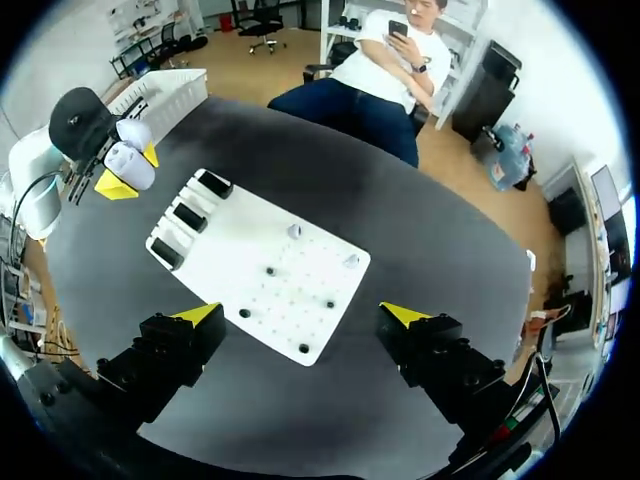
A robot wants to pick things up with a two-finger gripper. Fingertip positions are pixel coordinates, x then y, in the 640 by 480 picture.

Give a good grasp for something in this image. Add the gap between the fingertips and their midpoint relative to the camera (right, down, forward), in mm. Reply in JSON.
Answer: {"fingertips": [[352, 249], [353, 270]], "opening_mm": 26, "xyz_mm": [56, 33, 258]}

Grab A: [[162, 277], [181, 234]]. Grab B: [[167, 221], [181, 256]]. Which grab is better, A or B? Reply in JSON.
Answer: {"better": "A", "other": "finger_hits_object"}

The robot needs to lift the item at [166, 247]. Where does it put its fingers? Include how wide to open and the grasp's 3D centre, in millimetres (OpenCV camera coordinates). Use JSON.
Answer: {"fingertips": [[162, 267], [178, 242]], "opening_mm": 44, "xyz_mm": [-194, 31, 253]}

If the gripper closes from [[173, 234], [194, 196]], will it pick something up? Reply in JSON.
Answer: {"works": true}

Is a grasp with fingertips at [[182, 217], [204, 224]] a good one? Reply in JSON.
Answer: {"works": false, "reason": "too_narrow"}

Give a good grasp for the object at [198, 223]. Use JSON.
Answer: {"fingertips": [[185, 233], [201, 208]]}

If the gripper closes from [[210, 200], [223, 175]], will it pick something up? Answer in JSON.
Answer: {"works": true}

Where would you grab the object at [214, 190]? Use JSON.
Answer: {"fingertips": [[208, 199], [225, 177]]}

